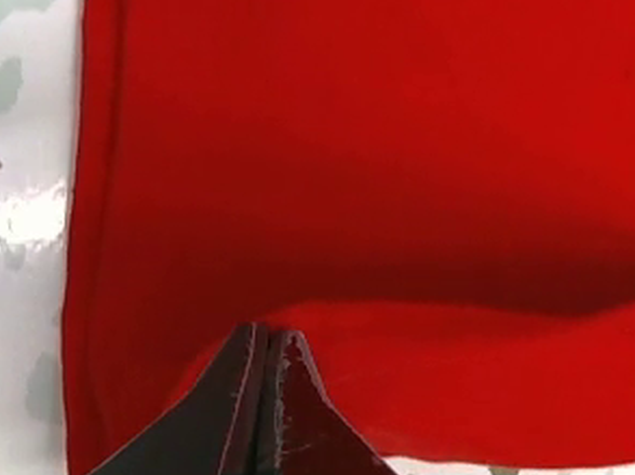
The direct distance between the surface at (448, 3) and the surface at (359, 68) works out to 3.2 centimetres.
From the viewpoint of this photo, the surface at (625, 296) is 30.7 centimetres away.
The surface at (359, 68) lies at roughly 22.8 centimetres from the camera.
